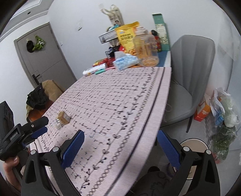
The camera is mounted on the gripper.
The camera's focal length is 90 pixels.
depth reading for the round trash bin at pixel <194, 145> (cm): 38.1
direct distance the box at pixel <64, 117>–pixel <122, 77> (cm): 32.9
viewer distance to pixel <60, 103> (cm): 49.5
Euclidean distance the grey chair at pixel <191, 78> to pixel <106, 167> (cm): 77.2
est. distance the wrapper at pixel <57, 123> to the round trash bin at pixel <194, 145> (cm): 72.0
